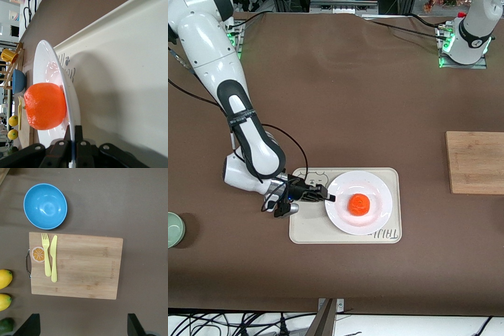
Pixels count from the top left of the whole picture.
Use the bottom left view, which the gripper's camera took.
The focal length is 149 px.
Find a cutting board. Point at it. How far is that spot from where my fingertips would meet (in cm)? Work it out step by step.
Where the fingertips would meet: at (84, 316), depth ≈ 16.4 cm
Cutting board: at (80, 266), depth ≈ 54.1 cm
Forward = object depth - fingertip depth = 54.1 - 16.4 = 37.7 cm
Right of the fingertips ≈ -3.7 cm
Down from the fingertips ≈ -4.0 cm
Straight-line distance = √(forward² + right² + down²) = √(37.7² + (-3.7)² + (-4.0)²) = 38.1 cm
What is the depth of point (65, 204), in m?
0.456
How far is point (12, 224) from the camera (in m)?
0.513
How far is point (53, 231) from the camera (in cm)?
52.1
